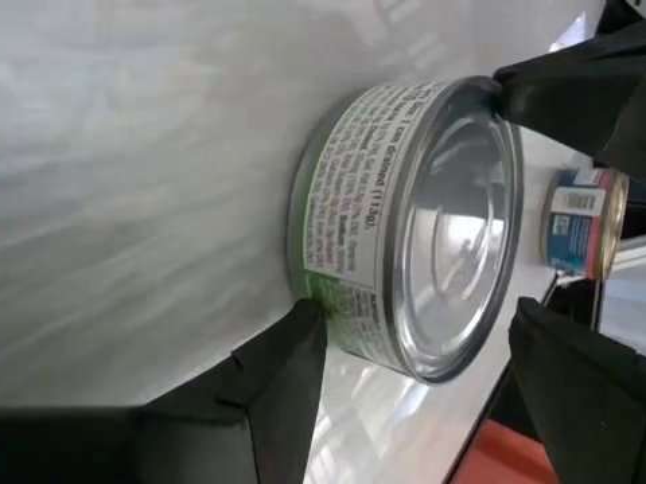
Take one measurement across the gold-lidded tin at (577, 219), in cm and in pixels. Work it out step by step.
True size ≈ 5.1 cm
Opposite edges: (544, 212), (620, 228)
Size in the image = √((620 − 544)² + (228 − 212)²) = 78 px
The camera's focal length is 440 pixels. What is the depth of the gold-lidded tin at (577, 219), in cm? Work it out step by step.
Depth = focal length × true size / size in the image = 440 × 5.1 / 78 = 28.8 cm
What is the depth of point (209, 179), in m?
0.08
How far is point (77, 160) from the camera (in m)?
0.07
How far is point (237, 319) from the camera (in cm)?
9.7
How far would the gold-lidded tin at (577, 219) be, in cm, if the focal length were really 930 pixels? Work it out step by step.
Depth = focal length × true size / size in the image = 930 × 5.1 / 78 = 60.8 cm
